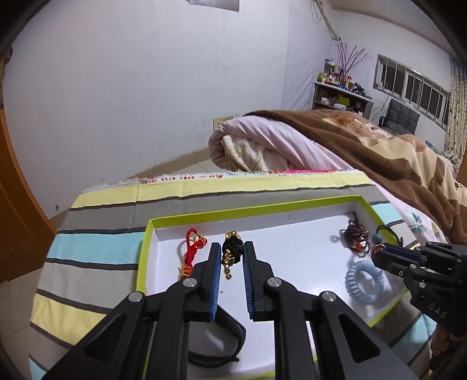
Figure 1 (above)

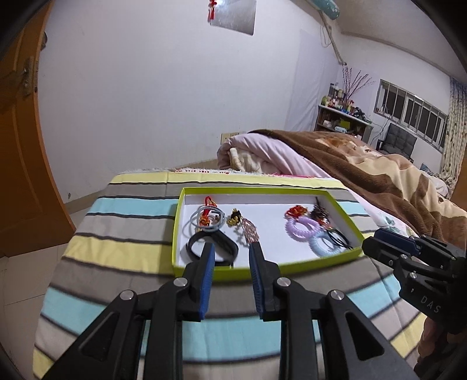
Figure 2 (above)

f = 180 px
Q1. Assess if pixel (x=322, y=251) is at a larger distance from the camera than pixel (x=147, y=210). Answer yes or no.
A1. No

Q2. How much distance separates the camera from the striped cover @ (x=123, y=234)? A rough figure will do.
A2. 230 mm

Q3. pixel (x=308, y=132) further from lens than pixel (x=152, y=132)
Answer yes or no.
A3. No

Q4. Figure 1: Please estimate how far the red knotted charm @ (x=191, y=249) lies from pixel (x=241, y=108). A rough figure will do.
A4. 1388 mm

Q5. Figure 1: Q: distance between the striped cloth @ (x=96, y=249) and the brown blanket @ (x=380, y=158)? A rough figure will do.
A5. 751 mm

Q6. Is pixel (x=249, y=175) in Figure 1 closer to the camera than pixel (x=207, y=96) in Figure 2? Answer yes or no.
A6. Yes

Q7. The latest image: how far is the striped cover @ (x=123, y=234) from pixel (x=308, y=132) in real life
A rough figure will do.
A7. 948 mm

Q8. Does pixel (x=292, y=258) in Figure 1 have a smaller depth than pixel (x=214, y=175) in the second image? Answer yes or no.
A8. Yes

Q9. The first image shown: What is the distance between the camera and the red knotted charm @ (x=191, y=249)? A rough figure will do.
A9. 171 mm

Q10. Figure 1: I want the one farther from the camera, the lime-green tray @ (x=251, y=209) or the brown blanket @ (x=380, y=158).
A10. The brown blanket

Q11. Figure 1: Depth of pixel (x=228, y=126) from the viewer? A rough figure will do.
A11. 546 mm

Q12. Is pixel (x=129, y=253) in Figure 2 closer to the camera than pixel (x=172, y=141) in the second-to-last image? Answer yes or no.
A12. Yes

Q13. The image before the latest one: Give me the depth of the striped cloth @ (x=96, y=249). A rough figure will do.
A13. 169 mm

